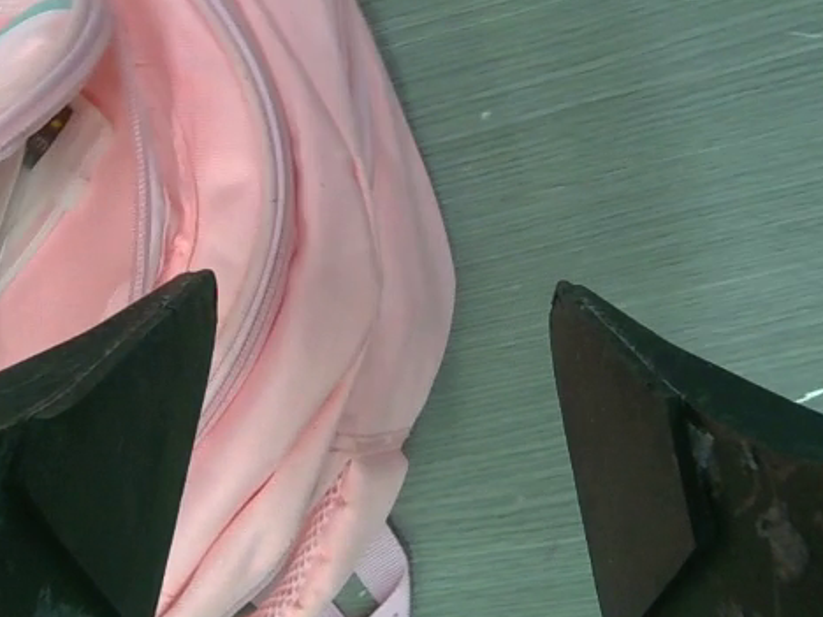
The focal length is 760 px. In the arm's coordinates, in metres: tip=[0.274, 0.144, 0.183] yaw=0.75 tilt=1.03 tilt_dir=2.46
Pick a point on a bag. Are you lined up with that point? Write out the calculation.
Bag: pixel (18, 92)
Going straight down, the gripper lands at: (475, 310)
Gap right in the picture: about -0.094 m
Gap up in the picture: about 0.051 m
Picture right, in the arm's axes = (cos(yaw), sin(yaw)) = (cos(0.75), sin(0.75)) = (0.732, 0.682)
Picture up, in the arm's axes = (-sin(yaw), cos(yaw)) = (-0.682, 0.732)
Move = gap right * picture right + gap up * picture up = -0.094 * (0.732, 0.682) + 0.051 * (-0.682, 0.732) = (-0.104, -0.027) m
New position = tip + move = (0.274, 0.144) + (-0.104, -0.027) = (0.170, 0.117) m
Length of the move = sqrt((-0.104)^2 + (-0.027)^2) = 0.107 m
Lined up (within 0.02 m)? 0.107 >= 0.02, so no
